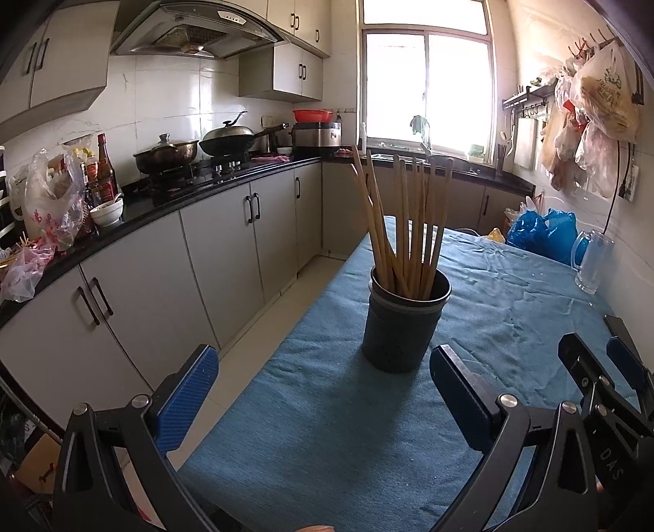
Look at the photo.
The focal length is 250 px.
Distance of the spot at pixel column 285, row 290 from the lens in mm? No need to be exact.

1575 mm

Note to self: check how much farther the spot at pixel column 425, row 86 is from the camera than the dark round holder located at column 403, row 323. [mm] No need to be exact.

1289 mm

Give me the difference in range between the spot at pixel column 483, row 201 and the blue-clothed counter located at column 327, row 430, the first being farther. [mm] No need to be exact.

1079 mm

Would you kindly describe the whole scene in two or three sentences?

A kitchen with pale cabinets and dark countertops runs along the left and back walls, with pans on the stove beneath a range hood and a bright window at the back. In the foreground, a table covered with a blue cloth holds a dark container of wooden sticks, along with a blue plastic bag and a clear glass mug. Black gripper parts are visible at the bottom of the picture, and plastic bags hang on the right wall.

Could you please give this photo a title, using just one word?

Kitchen

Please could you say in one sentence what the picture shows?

The picture shows black grippers in front of a blue-covered table in a kitchen, where a dark container full of wooden sticks is standing.

